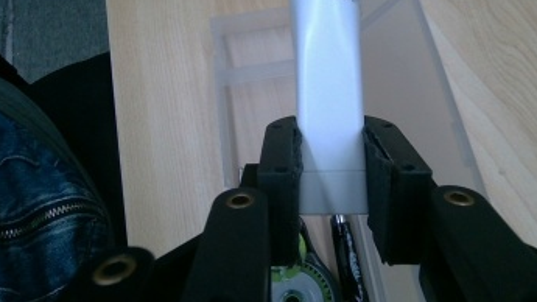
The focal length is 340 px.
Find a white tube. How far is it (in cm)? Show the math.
Position in the image: (327, 50)
Edge pixels: (295, 74), (361, 72)
Span in pixels = √((361 − 295)² + (74 − 72)²) = 66 px
Real span ≈ 2.0 cm
Depth = focal length × real span ÷ span in pixels = 340 × 2.0 ÷ 66 = 10.3 cm
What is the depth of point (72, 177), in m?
0.267
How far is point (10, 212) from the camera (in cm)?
23.4
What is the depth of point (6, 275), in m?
0.213
